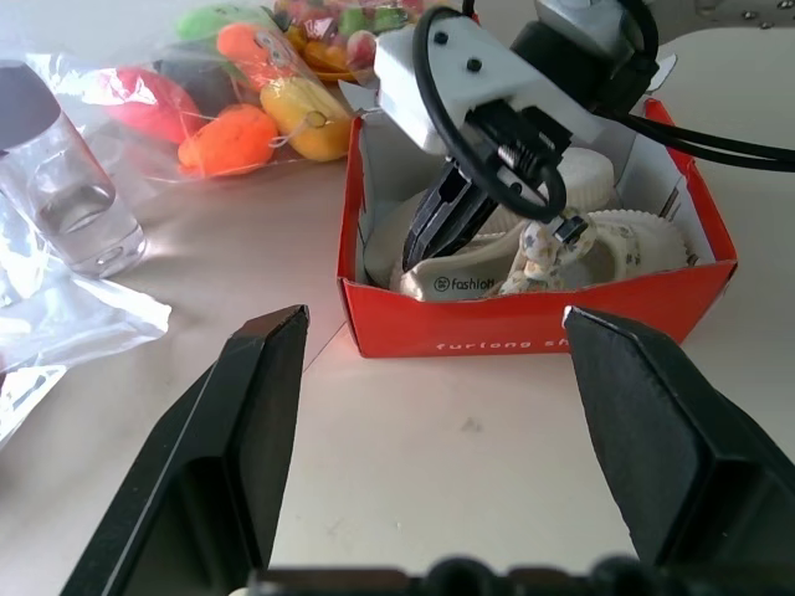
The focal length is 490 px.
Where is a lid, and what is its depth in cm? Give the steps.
Location: (29, 104)
Opposite edges: (30, 68), (30, 139)
Apparent size = 139 − 68 = 71 px
Actual size ≈ 3.8 cm
Distance = focal length × actual size ÷ apparent size = 490 × 3.8 ÷ 71 = 26.2 cm
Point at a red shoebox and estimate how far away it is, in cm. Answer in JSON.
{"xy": [658, 180], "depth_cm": 28.4}
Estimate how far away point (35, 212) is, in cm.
28.1
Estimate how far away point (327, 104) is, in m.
0.377
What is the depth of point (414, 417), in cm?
26.2
